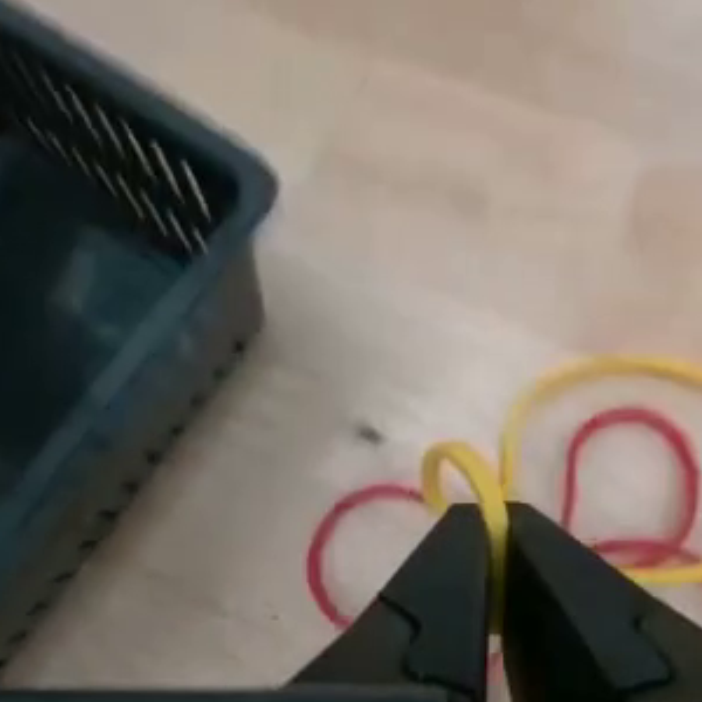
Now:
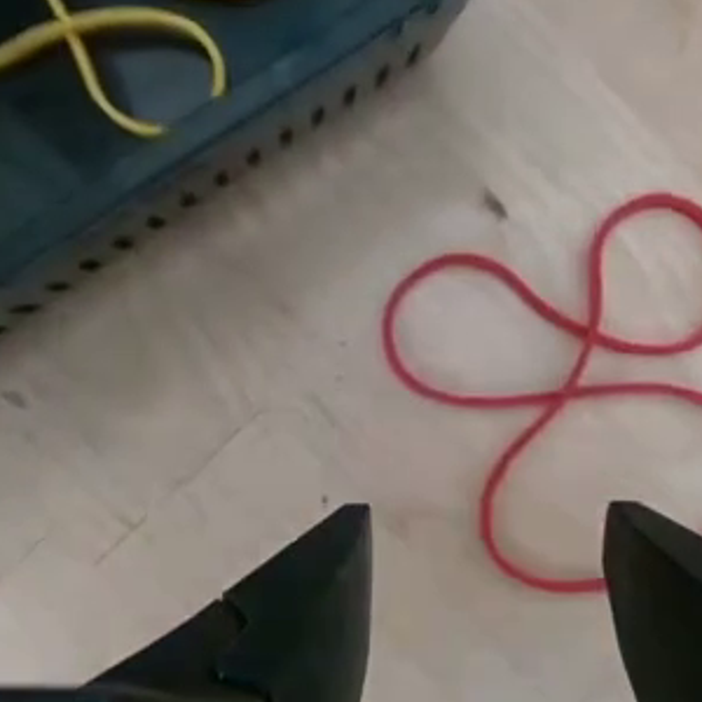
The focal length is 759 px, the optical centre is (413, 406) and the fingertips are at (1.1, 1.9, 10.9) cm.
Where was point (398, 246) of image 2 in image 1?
[301, 505]
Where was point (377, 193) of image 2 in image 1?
[265, 463]
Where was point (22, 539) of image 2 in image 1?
out of view
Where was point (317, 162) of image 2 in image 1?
[200, 458]
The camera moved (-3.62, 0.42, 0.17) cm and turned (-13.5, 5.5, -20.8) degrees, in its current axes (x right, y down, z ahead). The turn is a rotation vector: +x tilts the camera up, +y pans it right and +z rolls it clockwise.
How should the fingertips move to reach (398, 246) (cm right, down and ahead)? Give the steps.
Same point in image 1: (301, 505)
Lens distortion: small
Without the rotation = (301, 505) rotated by (13.5, -5.5, 20.8) degrees = (230, 268)
Parallax in x = 230 − 398 = -168 px
Pixels from centre = 230 − 413 = -183 px
Depth = (focal length × move right − pixels from centre × move ahead) / parallax = (759 × (-3.62) − (-183) × 0.17) / (-168) = (-2747.58 − (-31.11)) / (-168) = -2716.47 / (-168) = 16.2 cm
Right of the camera = (x − centre x) × depth / focal length = (398 − 413) × 16.2 / 759 = -0.3 cm
Down from the camera = (y − centre y) × depth / focal length = (246 − 406) × 16.2 / 759 = -3.4 cm
Offset = (right, down, depth) − fingertips = (-0.3, -3.4, 16.2) − (1.1, 1.9, 10.9) = (-1.4, -5.3, 5.3) cm
Would closing now pinch that exact spot? no
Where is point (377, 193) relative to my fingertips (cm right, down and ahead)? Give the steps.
Same point in image 1: (265, 463)
Lens distortion: small
Without the rotation = (265, 463) rotated by (13.5, -5.5, 20.8) degrees = (207, 213)
Parallax in x = 207 − 377 = -170 px
Pixels from centre = 207 − 413 = -206 px
Depth = (focal length × move right − pixels from centre × move ahead) / parallax = (759 × (-3.62) − (-206) × 0.17) / (-170) = (-2747.58 − (-35.02)) / (-170) = -2712.56 / (-170) = 16.0 cm
Right of the camera = (x − centre x) × depth / focal length = (377 − 413) × 16.0 / 759 = -0.8 cm
Down from the camera = (y − centre y) × depth / focal length = (193 − 406) × 16.0 / 759 = -4.5 cm
Offset = (right, down, depth) − fingertips = (-0.8, -4.5, 16.0) − (1.1, 1.9, 10.9) = (-1.9, -6.4, 5.1) cm
Would closing now pinch that exact spot? no
